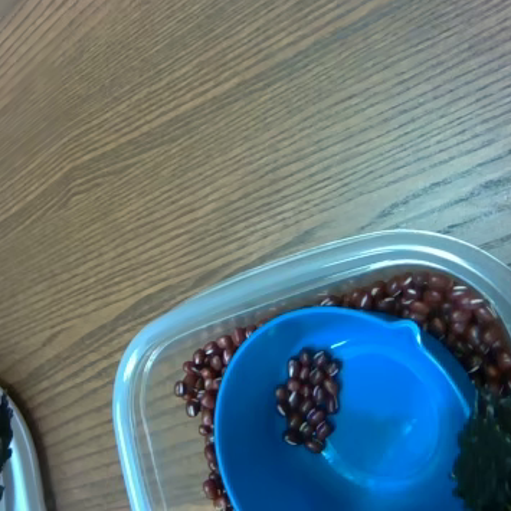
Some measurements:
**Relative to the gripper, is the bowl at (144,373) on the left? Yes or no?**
Yes.

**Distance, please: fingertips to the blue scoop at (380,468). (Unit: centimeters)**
Roughly 10.8 centimeters.

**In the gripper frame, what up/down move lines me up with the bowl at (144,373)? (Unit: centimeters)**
5.5 centimeters down.

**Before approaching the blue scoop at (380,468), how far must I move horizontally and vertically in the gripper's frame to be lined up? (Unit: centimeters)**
5.3 centimeters right / 7.7 centimeters down.

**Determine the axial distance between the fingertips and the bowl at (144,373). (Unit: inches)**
Roughly 3.2 inches.

